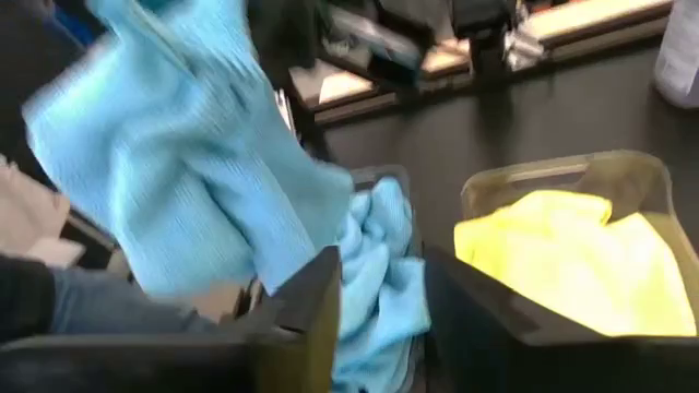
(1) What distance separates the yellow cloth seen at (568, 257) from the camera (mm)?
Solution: Estimated at 267 mm.
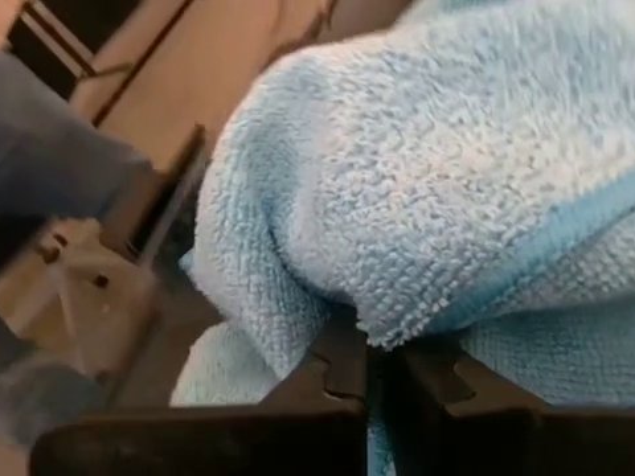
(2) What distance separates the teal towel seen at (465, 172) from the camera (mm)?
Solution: Estimated at 79 mm.
